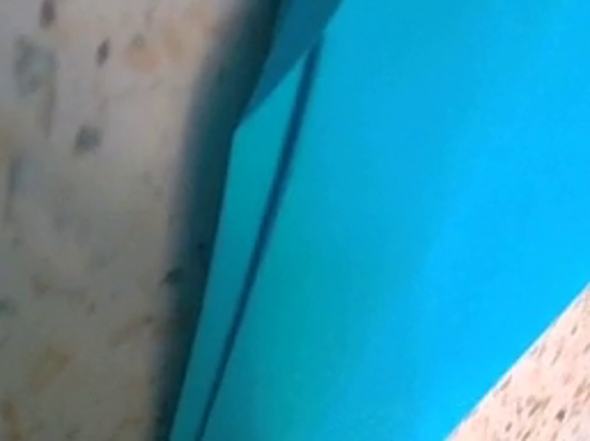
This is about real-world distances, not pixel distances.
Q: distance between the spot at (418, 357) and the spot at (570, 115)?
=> 31 mm.
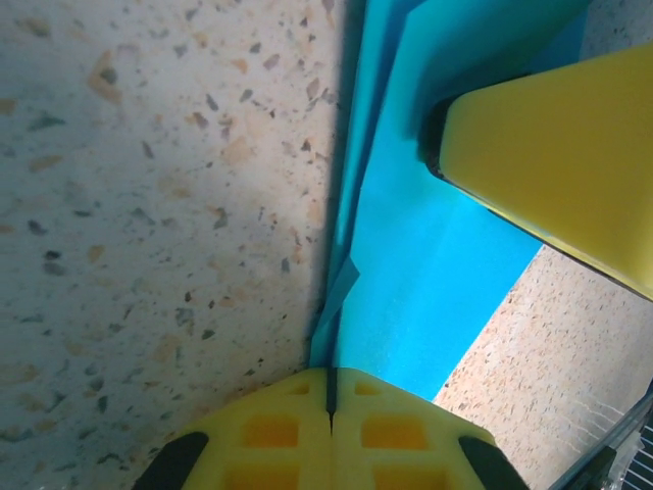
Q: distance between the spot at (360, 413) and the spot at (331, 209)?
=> 39 mm.
